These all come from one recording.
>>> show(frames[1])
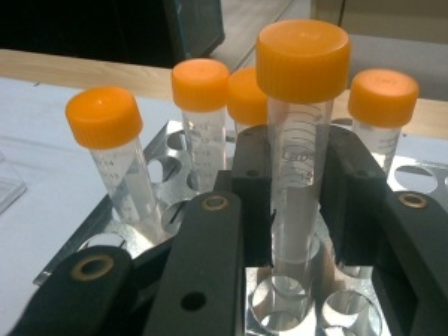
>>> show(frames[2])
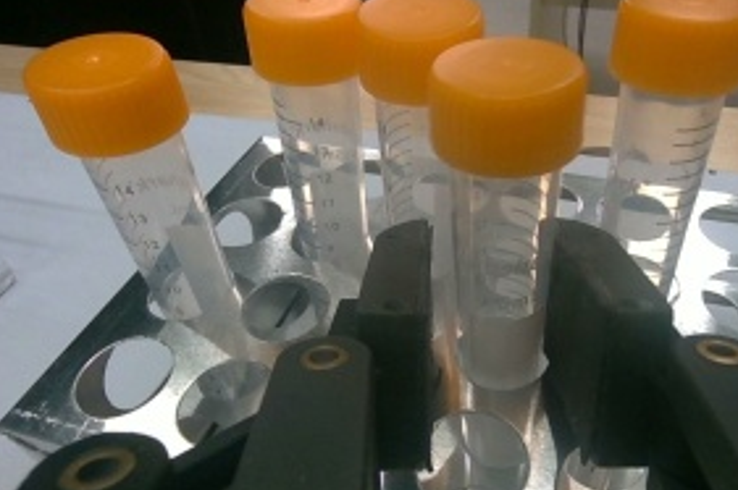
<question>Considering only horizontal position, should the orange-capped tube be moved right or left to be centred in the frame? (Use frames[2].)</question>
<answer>left</answer>
